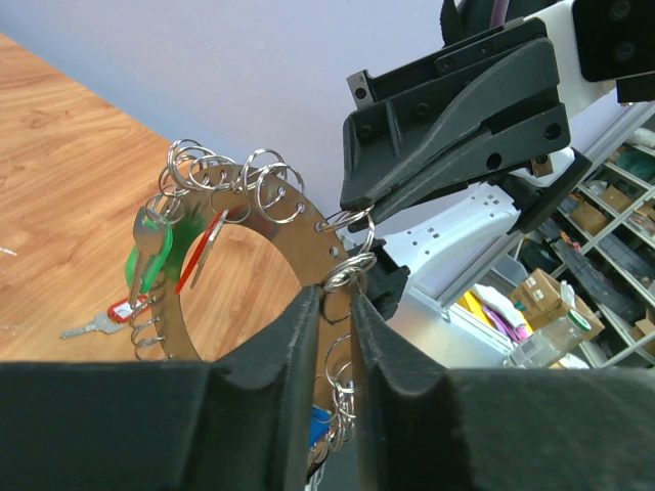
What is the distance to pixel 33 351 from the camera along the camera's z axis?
12.50 inches

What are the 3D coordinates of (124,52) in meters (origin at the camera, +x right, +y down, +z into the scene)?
(-0.363, -0.341, 0.685)

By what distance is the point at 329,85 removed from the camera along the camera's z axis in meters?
0.680

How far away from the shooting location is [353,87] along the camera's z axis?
0.684ft

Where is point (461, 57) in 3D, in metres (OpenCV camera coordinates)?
(0.060, -0.091, 0.188)

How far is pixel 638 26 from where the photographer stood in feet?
0.561

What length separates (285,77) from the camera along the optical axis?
2.230ft

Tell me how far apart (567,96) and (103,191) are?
0.508 meters

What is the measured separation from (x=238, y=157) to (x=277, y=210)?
0.621 meters

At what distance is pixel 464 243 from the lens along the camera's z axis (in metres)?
0.500

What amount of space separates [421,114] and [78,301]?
0.353m

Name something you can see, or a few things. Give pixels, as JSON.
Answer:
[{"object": "keyring", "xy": [298, 243]}]

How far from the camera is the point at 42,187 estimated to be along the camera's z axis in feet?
1.470

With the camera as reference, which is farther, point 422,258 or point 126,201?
point 126,201

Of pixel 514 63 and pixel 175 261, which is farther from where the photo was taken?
pixel 175 261

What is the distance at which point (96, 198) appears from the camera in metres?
0.484

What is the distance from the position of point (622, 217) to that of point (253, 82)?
4691mm

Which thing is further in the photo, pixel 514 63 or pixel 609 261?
pixel 609 261
